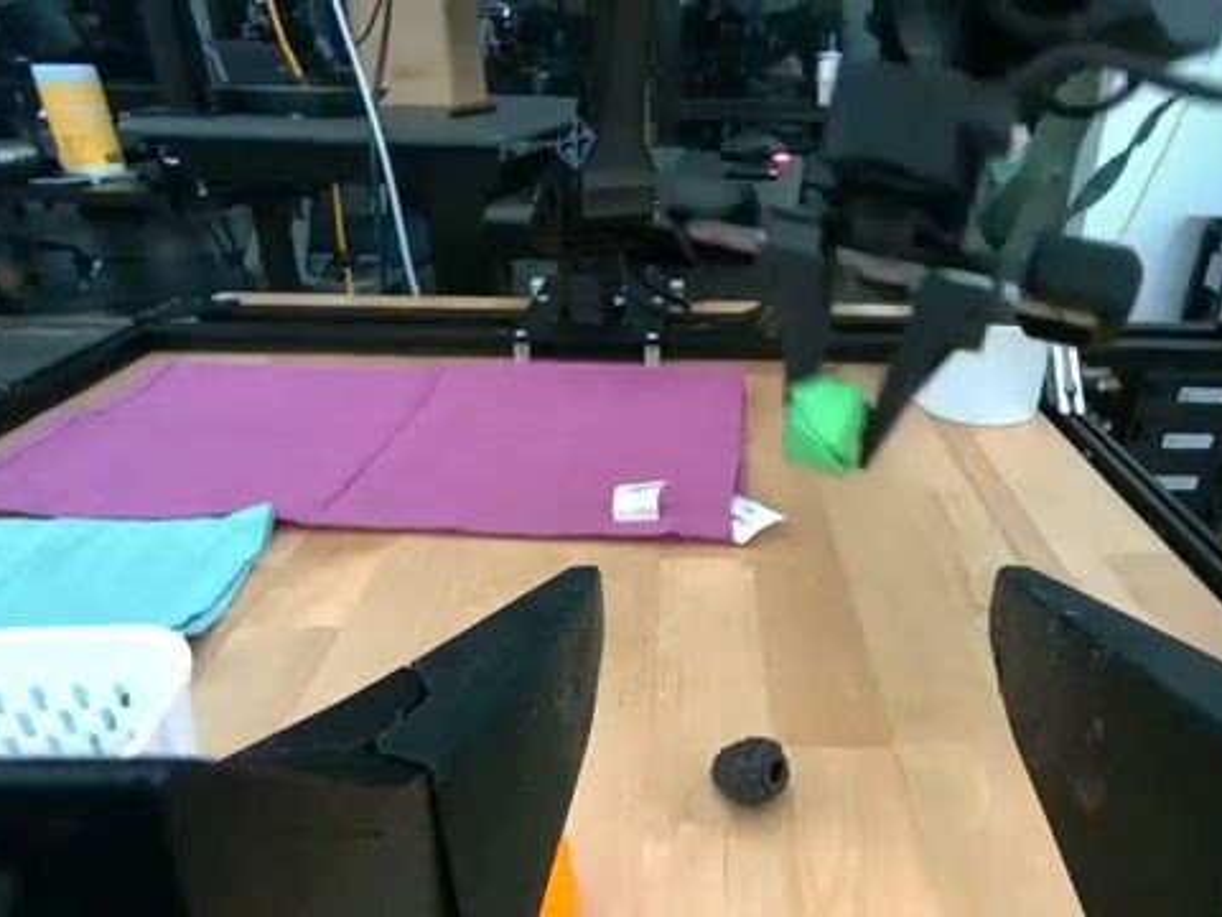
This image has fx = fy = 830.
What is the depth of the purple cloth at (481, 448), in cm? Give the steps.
Physical span ≈ 45.3 cm
Edge pixels: (27, 442), (742, 453)
Span in pixels = √((742 − 27)² + (453 − 442)²) = 715 px
Distance = focal length × physical span ÷ span in pixels = 830 × 45.3 ÷ 715 = 52.6 cm
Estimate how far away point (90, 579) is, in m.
0.390
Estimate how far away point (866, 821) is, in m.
0.285
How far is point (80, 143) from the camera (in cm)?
177.5
